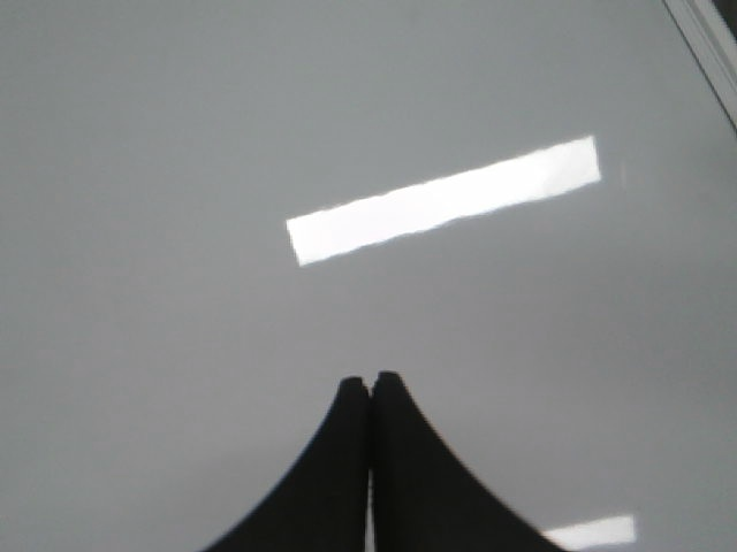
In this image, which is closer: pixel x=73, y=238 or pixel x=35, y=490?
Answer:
Pixel x=35, y=490.
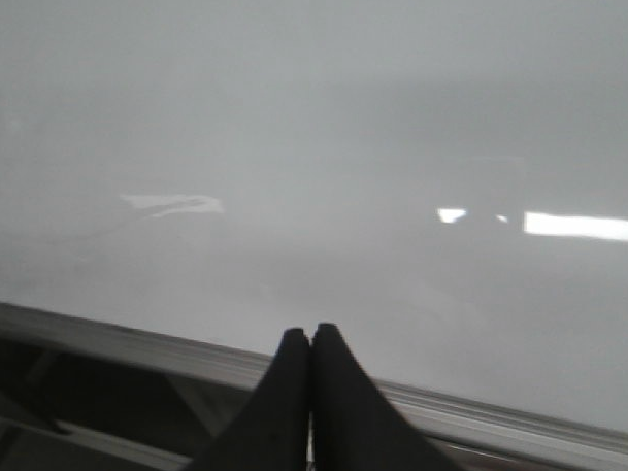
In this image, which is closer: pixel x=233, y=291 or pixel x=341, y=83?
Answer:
Pixel x=341, y=83.
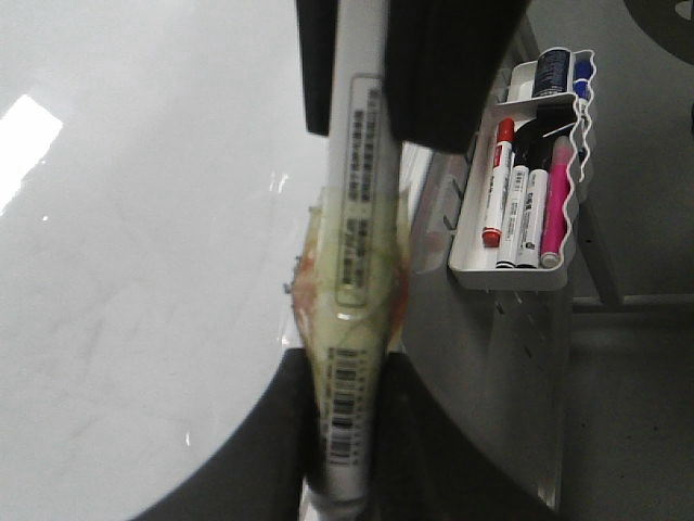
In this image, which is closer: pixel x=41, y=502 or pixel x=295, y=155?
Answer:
Pixel x=41, y=502.
